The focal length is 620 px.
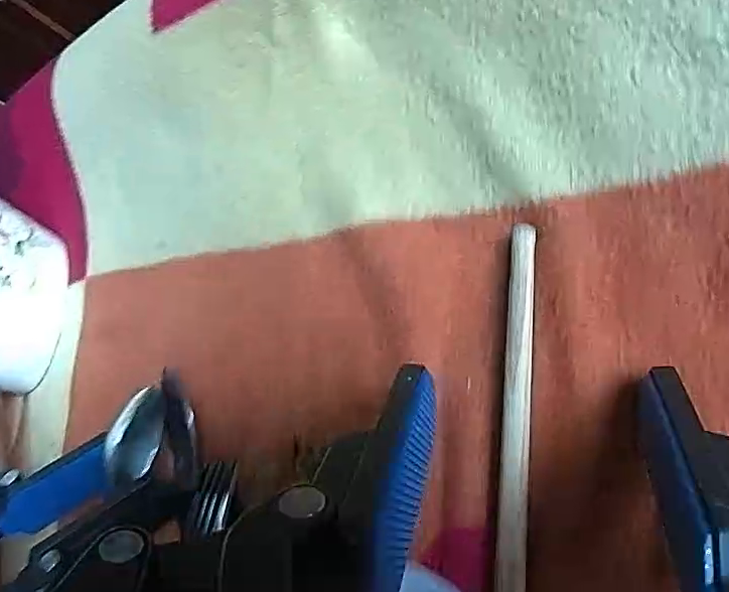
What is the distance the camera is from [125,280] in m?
0.262

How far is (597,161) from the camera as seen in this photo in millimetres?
129

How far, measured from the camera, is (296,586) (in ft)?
0.244

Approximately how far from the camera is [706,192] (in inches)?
4.47

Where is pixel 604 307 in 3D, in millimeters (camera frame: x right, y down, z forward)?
(51, 3, 127)

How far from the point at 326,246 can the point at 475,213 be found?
0.050m

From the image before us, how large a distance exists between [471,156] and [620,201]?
0.040 metres

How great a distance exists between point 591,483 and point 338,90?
4.84 inches

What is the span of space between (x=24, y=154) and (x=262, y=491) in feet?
0.799

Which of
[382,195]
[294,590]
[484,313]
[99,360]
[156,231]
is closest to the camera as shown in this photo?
[294,590]

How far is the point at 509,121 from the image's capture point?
0.462ft

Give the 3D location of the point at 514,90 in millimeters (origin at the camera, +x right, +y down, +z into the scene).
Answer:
(34, -49, 138)

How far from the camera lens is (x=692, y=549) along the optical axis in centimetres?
7.2

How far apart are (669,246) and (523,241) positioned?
0.034 meters

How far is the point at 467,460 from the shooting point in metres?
0.140

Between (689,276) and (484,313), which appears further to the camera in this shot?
(484,313)

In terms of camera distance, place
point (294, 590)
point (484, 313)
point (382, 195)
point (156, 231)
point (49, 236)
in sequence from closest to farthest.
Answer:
1. point (294, 590)
2. point (484, 313)
3. point (382, 195)
4. point (156, 231)
5. point (49, 236)

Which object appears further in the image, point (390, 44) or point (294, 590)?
point (390, 44)

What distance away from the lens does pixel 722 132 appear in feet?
0.359

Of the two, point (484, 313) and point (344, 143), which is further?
point (344, 143)

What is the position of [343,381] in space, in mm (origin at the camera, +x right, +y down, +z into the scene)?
(-6, 23, 169)

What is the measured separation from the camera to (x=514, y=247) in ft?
0.462

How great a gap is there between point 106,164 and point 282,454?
159mm
